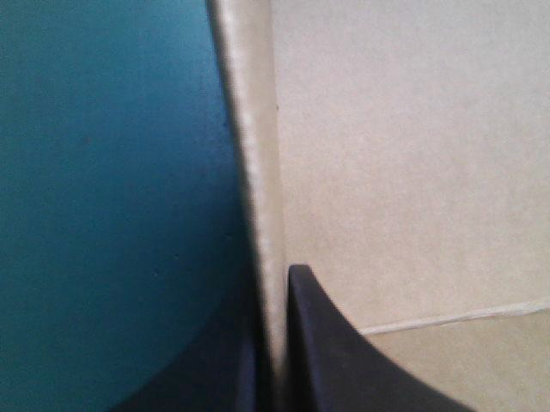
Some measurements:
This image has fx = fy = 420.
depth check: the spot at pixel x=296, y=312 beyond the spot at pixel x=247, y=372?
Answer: yes
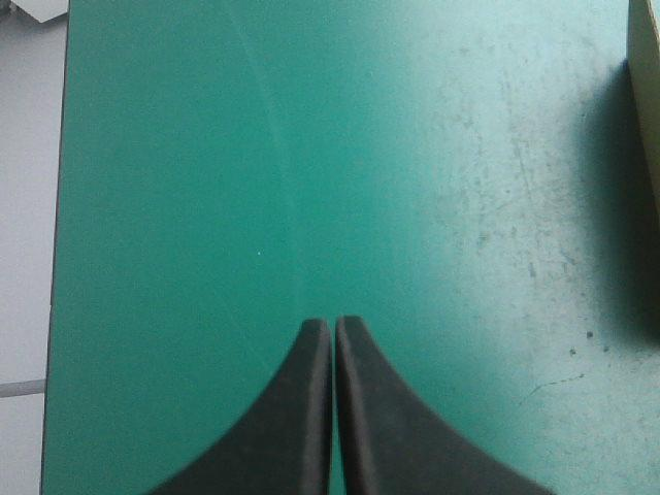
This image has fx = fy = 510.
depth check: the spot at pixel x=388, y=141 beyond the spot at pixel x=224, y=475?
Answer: yes
